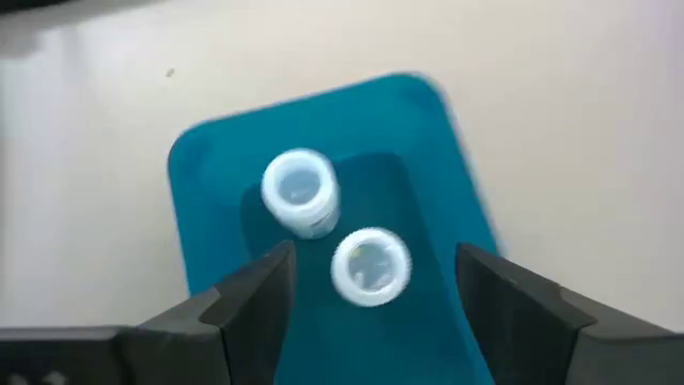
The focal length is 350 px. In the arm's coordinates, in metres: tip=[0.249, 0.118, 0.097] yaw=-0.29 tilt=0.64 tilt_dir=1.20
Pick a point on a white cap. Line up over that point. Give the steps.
White cap: at (364, 293)
Spot straight below the gripper: (363, 267)
Gap right in the image ≈ 0.000 m
Gap up in the image ≈ -0.011 m
Image right, in the arm's axes = (cos(yaw), sin(yaw)) = (cos(-0.29), sin(-0.29)) = (0.958, -0.286)
Image up, in the arm's axes = (-sin(yaw), cos(yaw)) = (0.286, 0.958)
Move = gap right × image right + gap up × image up = 0.000 × (0.958, -0.286) + (-0.011) × (0.286, 0.958) = (-0.003, -0.011) m
Goal = tip + move = (0.249, 0.118) + (-0.003, -0.011) = (0.246, 0.107) m
Length of the move = √((-0.003)² + (-0.011)²) = 0.011 m
Already lined up (within 0.02 m)? 0.011 < 0.02, so yes
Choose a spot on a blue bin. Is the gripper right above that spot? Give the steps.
Blue bin: at (376, 124)
Spot straight below the gripper: (363, 267)
Gap right in the image ≈ 0.011 m
Gap up in the image ≈ 0.079 m
Image right, in the arm's axes = (cos(yaw), sin(yaw)) = (cos(-0.29), sin(-0.29)) = (0.958, -0.286)
Image up, in the arm's axes = (-sin(yaw), cos(yaw)) = (0.286, 0.958)
Move = gap right × image right + gap up × image up = 0.011 × (0.958, -0.286) + 0.079 × (0.286, 0.958) = (0.033, 0.073) m
Goal = tip + move = (0.249, 0.118) + (0.033, 0.073) = (0.282, 0.191) m
Length of the move = √(0.033² + 0.073²) = 0.080 m
Lined up (within 0.02 m)? 0.080 ≥ 0.02, so no
